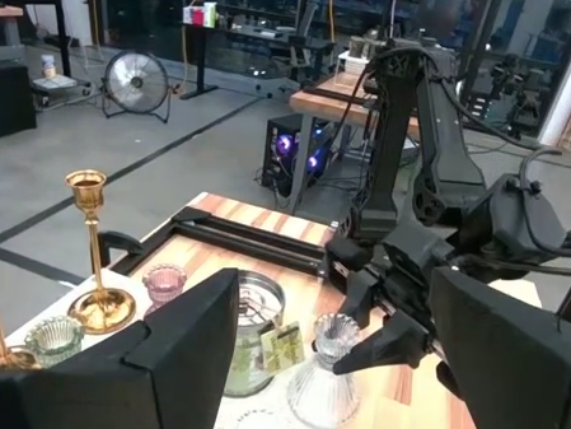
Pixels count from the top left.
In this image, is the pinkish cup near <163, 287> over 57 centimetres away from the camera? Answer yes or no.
No

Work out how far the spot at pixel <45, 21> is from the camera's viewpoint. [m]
Approx. 4.497 metres

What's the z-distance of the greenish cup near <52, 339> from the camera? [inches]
Approx. 12.2 inches

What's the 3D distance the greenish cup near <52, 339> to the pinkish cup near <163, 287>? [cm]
Approx. 9.6 centimetres

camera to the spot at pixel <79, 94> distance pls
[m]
Approx. 4.339 metres

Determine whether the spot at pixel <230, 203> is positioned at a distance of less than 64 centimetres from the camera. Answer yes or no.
No

